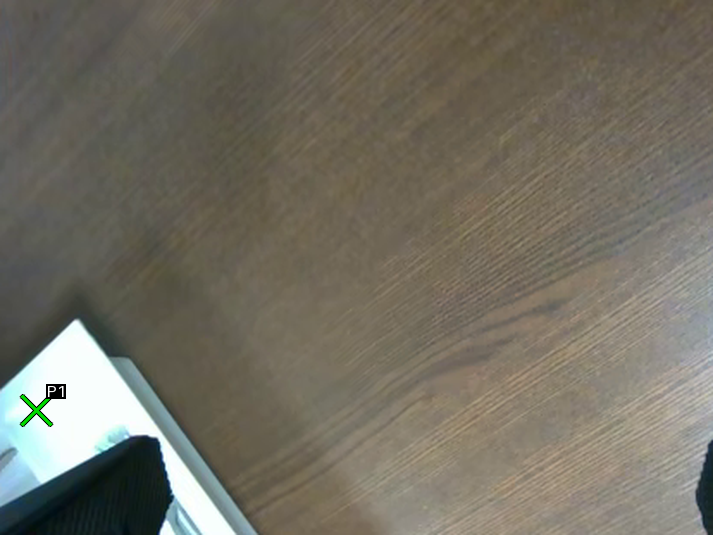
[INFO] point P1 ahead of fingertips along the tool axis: 21.2 centimetres.
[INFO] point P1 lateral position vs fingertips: 25.4 centimetres left.
